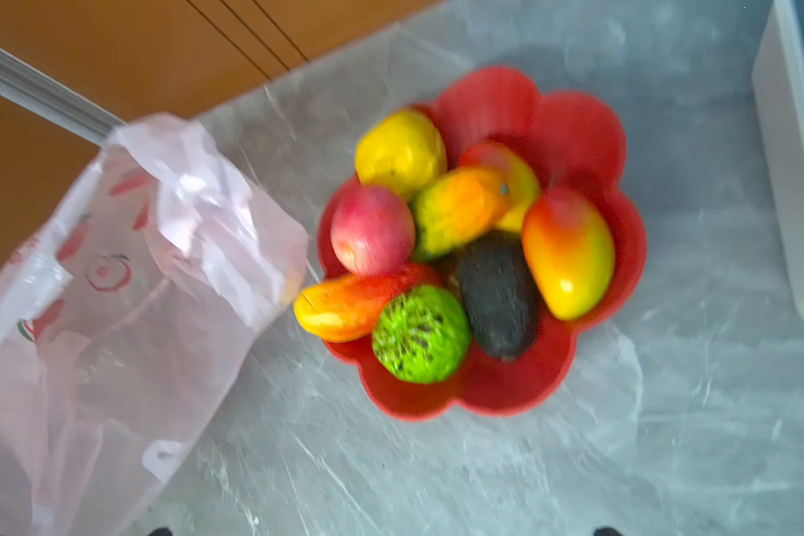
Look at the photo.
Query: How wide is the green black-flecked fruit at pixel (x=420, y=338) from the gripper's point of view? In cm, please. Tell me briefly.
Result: 6.6 centimeters, roughly.
